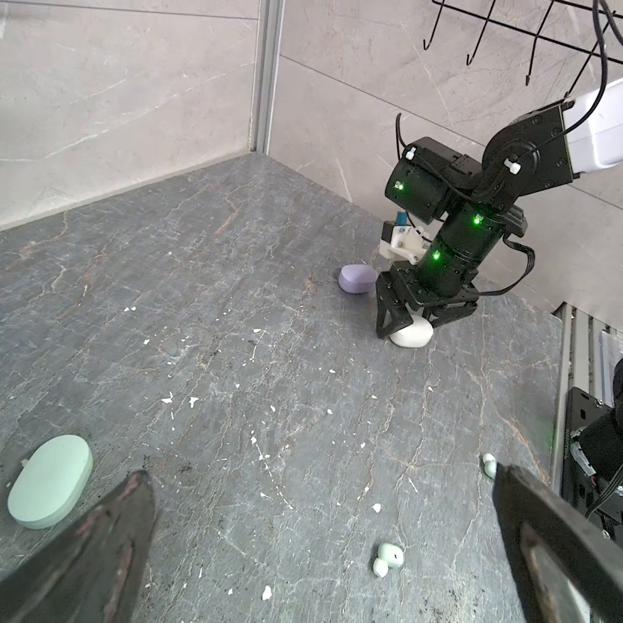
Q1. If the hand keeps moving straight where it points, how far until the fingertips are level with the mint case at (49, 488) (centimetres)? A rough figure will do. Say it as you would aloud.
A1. Eleven centimetres.

